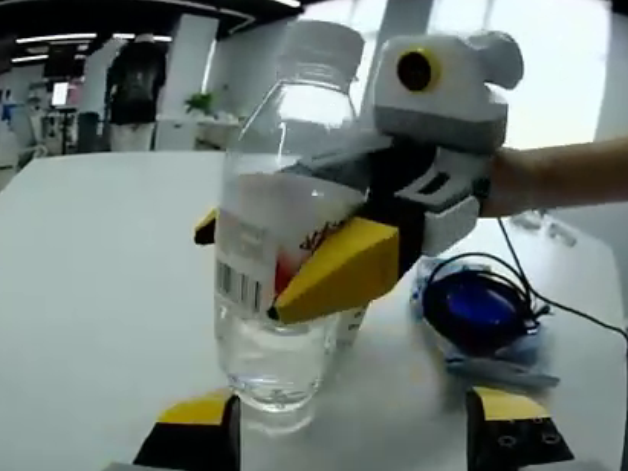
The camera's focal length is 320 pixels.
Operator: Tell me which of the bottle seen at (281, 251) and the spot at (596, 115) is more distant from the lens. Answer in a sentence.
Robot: That would be the spot at (596, 115).
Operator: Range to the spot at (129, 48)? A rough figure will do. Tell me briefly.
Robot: Around 6 feet.
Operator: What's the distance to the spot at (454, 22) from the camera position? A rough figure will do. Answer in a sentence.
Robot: The spot at (454, 22) sits about 8 feet away.
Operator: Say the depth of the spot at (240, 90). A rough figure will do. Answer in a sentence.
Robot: That's 16 feet.
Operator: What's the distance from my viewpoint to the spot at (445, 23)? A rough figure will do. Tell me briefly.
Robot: Depth: 8 feet.
